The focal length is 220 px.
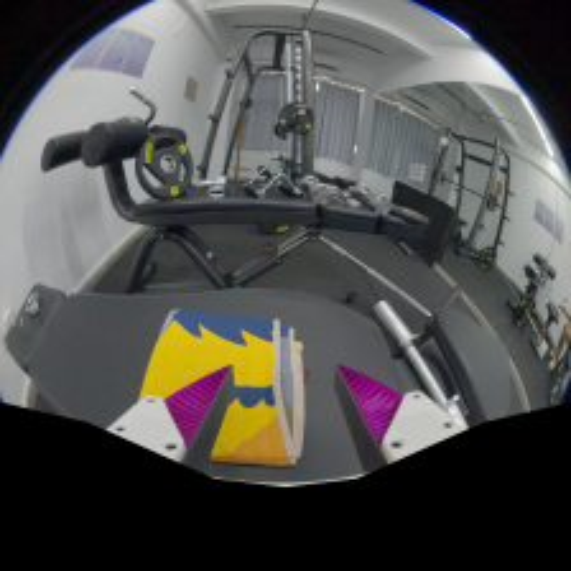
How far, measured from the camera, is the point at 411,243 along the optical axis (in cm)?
238.7

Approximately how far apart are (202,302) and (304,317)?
6.71 inches

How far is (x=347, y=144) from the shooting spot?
3891 mm

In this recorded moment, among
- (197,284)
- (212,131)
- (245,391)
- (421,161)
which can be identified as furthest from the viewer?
(421,161)

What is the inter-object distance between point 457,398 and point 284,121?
2.162 m

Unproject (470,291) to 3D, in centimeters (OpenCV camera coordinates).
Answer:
(196.1, 7.7, 174.9)

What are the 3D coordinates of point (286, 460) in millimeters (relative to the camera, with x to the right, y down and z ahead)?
(1, 172, 167)

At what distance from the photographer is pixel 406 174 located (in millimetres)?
4260

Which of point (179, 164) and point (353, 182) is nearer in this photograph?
point (179, 164)

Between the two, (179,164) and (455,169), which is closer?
(179,164)

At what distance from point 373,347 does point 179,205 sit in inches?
25.80

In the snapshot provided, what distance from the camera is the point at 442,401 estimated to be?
27.6 cm

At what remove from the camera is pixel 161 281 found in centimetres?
125.1

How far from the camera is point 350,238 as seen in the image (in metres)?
2.280

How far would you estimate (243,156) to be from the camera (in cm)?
390.9

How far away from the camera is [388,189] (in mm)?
4501

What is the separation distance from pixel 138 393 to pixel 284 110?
2194 mm

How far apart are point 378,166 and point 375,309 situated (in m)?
4.945

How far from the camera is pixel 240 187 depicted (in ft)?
2.710

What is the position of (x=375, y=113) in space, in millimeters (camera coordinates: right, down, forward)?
(1946, -3696, 3407)

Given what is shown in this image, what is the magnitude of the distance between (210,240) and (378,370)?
5.571 ft

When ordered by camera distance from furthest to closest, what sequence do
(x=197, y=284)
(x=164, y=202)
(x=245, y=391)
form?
(x=197, y=284)
(x=164, y=202)
(x=245, y=391)

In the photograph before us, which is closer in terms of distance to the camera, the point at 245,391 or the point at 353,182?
the point at 245,391
